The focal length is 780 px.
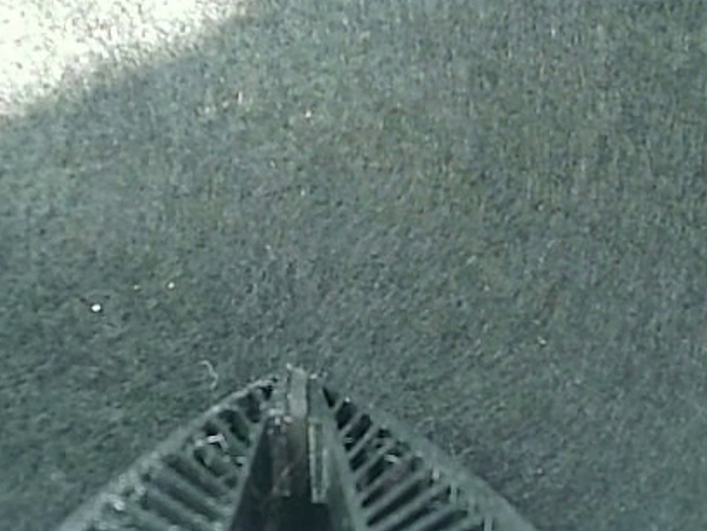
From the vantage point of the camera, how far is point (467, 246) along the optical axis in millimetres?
135

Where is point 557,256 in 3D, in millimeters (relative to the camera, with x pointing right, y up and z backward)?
(35, 1, -135)

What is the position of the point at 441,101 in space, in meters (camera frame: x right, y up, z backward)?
(0.015, 0.028, -0.136)

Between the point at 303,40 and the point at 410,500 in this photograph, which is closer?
the point at 410,500

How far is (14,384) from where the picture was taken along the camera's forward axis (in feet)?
0.430

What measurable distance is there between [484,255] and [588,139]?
2.7 centimetres

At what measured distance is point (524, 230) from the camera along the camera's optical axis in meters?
0.135

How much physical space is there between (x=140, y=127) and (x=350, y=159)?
36 millimetres

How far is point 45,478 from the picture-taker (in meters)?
0.131

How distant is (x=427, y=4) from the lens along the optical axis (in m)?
0.136

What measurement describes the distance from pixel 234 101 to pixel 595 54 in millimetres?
63

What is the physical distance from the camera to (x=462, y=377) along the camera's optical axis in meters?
0.134

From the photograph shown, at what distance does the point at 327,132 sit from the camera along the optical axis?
5.29 inches

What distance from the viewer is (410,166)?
135 mm

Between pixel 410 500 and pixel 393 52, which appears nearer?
pixel 410 500

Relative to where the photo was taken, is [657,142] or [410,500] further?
[657,142]

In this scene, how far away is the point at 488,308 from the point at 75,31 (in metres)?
0.085
